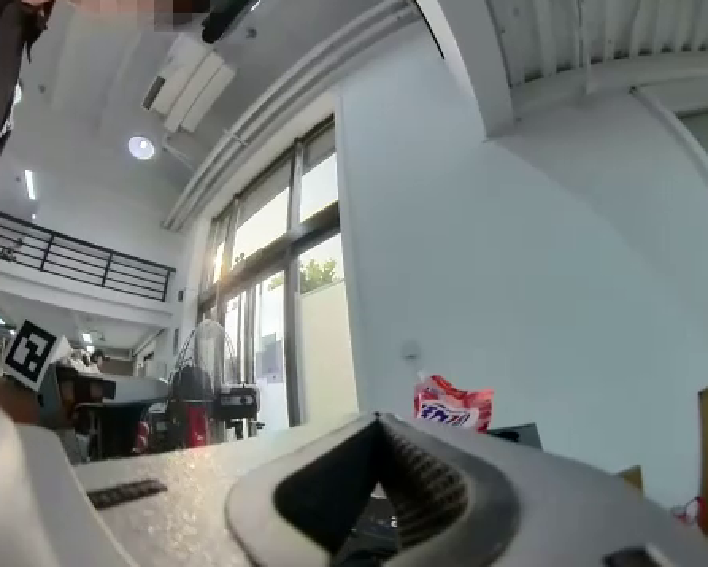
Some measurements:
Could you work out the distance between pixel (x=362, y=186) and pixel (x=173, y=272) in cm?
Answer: Pixel (x=173, y=272) lies at a distance from pixel (x=362, y=186) of about 476 centimeters.
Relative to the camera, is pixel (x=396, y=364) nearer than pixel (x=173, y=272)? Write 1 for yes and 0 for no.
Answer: 1
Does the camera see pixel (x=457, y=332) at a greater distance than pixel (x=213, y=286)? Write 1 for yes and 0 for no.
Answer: 0
